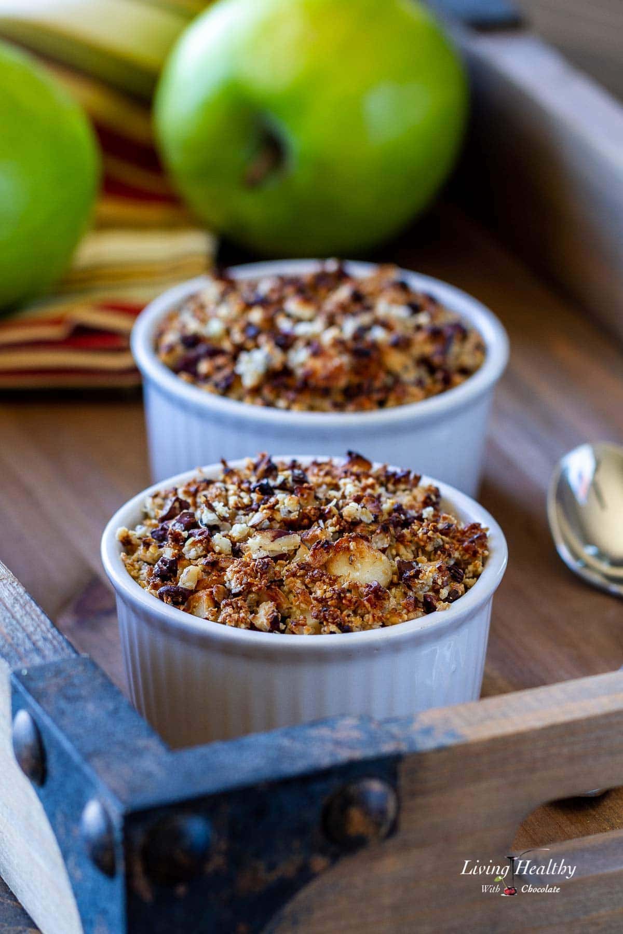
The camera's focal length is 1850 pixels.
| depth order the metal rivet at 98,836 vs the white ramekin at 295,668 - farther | The white ramekin. |
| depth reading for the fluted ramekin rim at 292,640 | 0.405 meters. |
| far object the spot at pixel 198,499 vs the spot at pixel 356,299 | The spot at pixel 356,299. |
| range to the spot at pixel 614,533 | 0.529 meters. |
